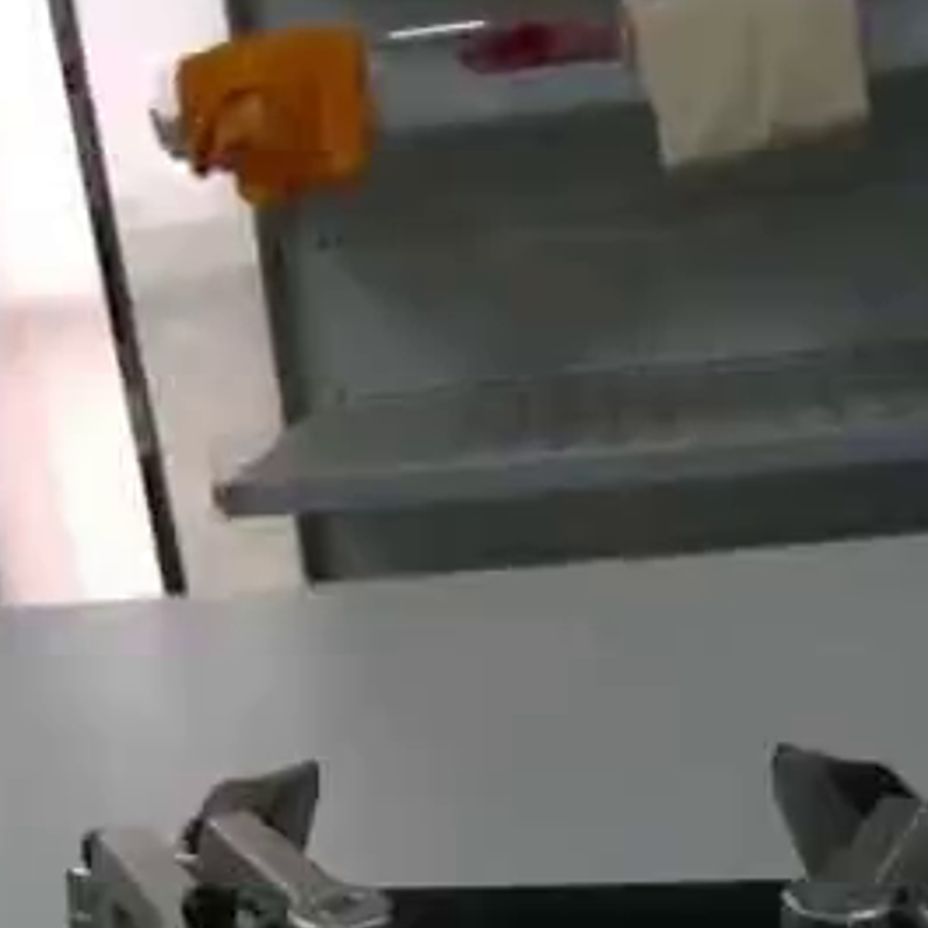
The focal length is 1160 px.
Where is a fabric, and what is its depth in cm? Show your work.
Position in the image: (747, 36)
Edges: (643, 84), (858, 37)
Span in pixels = √((858 - 643)² + (84 - 37)²) = 220 px
Actual span ≈ 19.5 cm
Depth = focal length × actual span / span in pixels = 1160 × 19.5 / 220 = 102.8 cm
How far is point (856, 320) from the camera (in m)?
1.449
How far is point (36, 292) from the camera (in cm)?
180.7
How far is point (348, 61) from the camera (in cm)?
109.2
